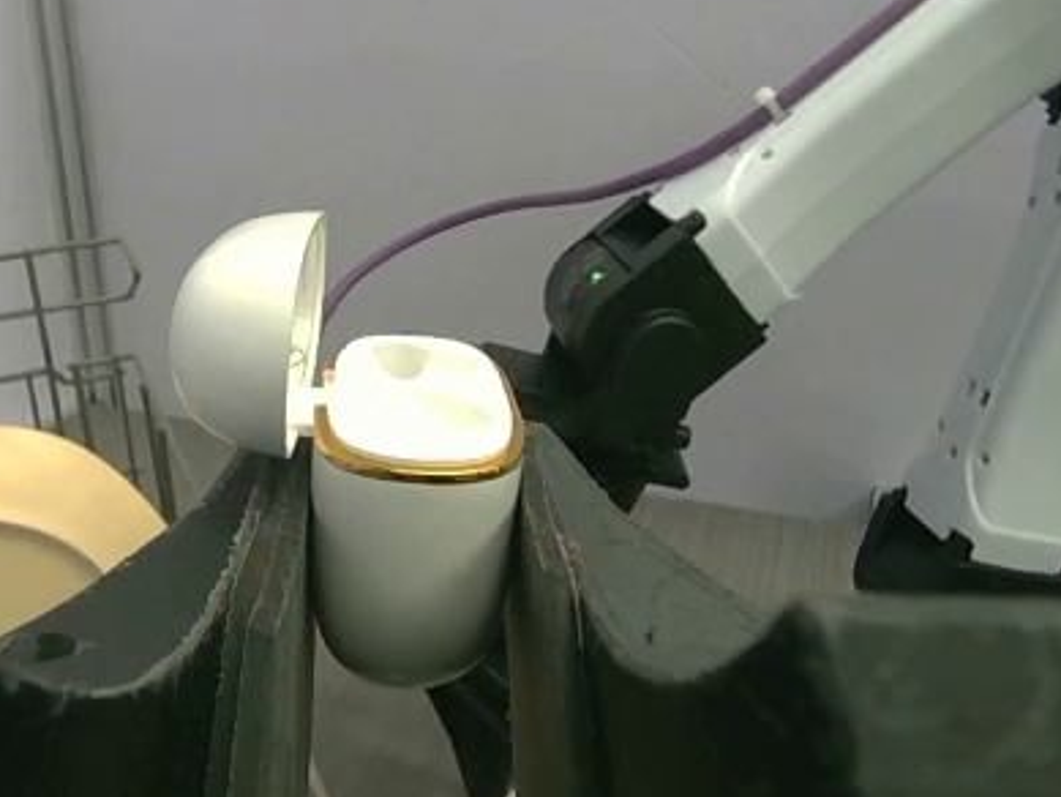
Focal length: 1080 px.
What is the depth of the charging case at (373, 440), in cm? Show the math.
True span ≈ 5.1 cm
Opposite edges: (245, 225), (491, 637)
Span in pixels = √((491 − 245)² + (637 − 225)²) = 480 px
Depth = focal length × true span ÷ span in pixels = 1080 × 5.1 ÷ 480 = 11.5 cm
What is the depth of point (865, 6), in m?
0.71
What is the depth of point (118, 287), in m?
1.02
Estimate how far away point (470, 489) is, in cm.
10.6
